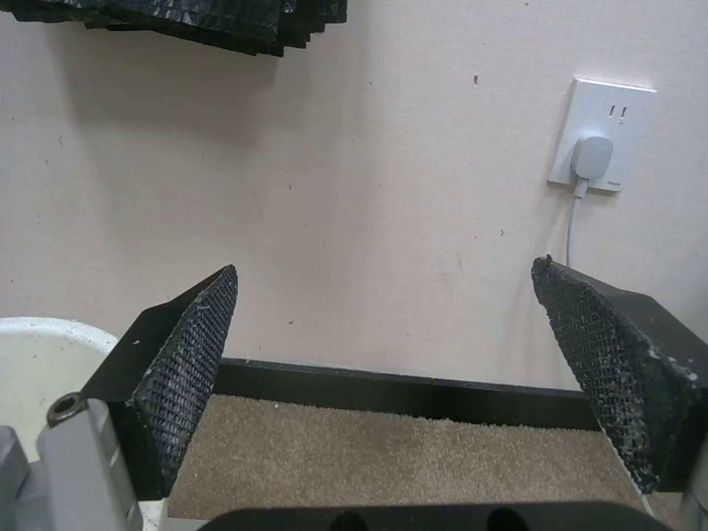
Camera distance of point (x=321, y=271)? 479 millimetres
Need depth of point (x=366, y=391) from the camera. 541 millimetres
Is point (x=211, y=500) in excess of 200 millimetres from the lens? yes
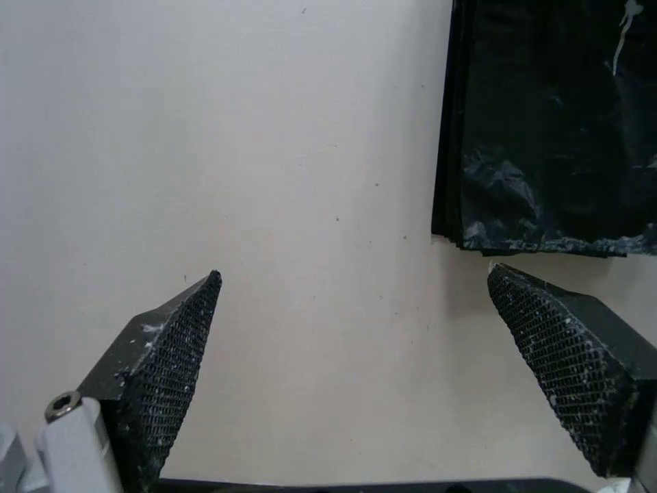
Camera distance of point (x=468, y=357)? 541 millimetres
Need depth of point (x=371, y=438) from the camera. 577 millimetres
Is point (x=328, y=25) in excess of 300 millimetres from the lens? yes
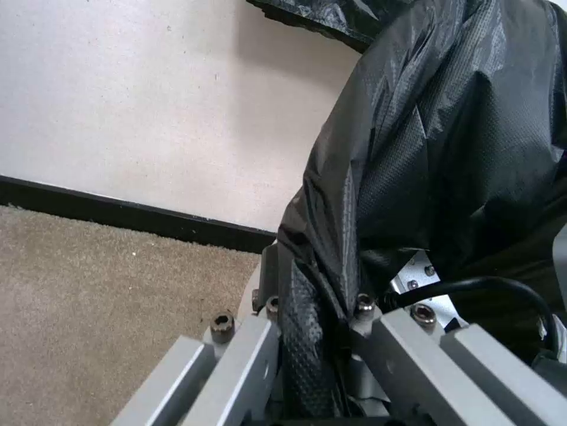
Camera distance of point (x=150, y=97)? 480 millimetres
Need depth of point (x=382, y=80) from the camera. 122 millimetres
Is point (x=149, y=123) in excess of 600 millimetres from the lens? no
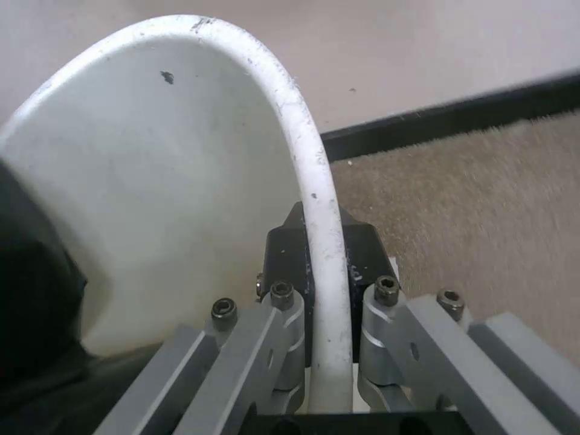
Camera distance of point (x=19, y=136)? 184 millimetres
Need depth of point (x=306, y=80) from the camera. 426 millimetres
